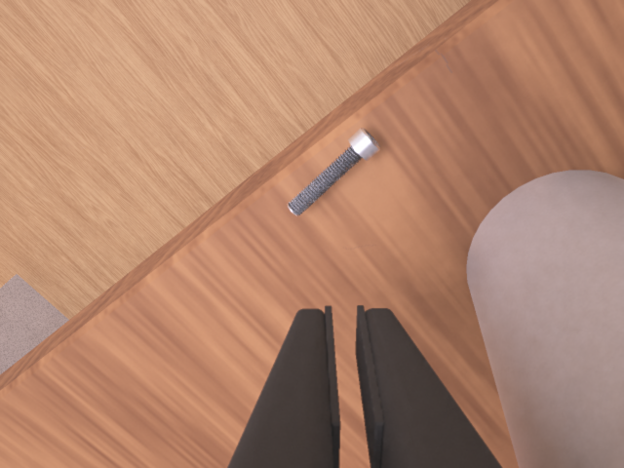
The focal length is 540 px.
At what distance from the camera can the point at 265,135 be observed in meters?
1.082

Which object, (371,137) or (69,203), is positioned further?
(69,203)

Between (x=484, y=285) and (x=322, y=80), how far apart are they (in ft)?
3.127

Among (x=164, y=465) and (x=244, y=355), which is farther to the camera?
(x=164, y=465)

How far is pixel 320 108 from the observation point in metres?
1.059

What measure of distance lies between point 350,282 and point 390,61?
36.77 inches

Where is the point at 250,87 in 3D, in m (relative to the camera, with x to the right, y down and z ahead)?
(-0.120, -0.284, 1.045)

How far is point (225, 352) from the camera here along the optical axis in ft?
0.572

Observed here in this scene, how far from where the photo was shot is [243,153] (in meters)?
1.098

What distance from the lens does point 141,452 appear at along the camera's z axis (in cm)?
19.3

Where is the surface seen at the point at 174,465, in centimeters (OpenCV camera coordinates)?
(-5.0, 8.4, 19.5)

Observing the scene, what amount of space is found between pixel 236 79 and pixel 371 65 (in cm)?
26.1

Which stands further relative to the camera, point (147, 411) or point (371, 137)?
point (147, 411)

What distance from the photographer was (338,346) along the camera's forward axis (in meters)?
0.173

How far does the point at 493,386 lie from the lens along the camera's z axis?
178 millimetres

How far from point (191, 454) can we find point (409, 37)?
95.2 centimetres

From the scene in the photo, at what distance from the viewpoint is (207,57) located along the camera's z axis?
1.024 meters

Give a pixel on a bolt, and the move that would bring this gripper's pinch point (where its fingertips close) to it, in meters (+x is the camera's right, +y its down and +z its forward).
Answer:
[335, 170], offset (0.000, -0.037, 0.033)
